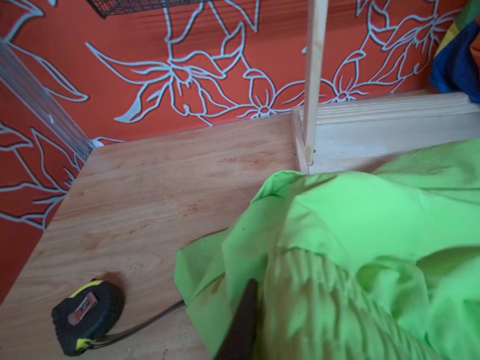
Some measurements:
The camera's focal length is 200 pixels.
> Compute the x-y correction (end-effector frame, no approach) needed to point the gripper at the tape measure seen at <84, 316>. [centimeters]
23.1 centimetres left / 18.1 centimetres down.
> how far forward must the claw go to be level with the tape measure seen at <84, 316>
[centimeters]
9.1 centimetres.
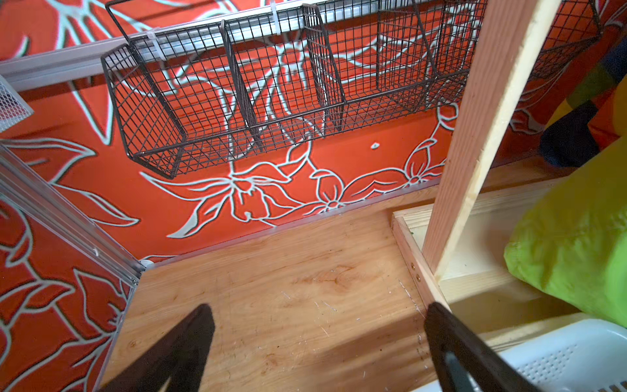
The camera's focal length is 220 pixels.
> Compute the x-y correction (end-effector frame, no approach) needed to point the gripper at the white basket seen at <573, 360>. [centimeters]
30.3 centimetres right / 19.8 centimetres down.
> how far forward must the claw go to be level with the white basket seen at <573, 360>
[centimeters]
8.3 centimetres.
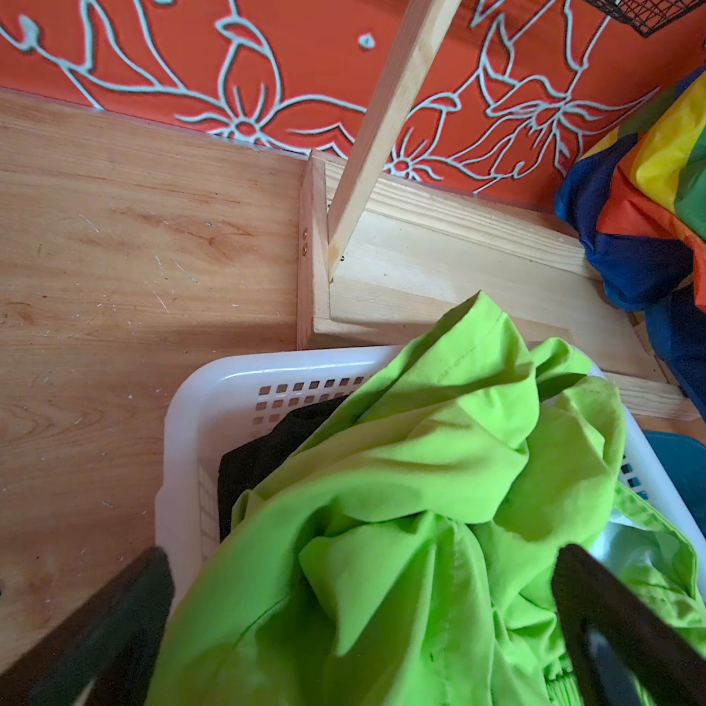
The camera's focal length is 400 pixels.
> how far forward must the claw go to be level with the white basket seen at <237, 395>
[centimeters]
12.5 centimetres.
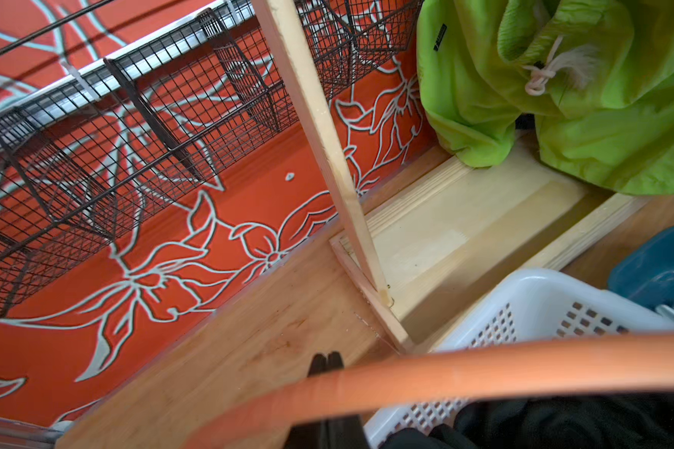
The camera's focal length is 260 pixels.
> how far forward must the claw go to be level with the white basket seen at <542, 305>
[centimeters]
13.8 centimetres.
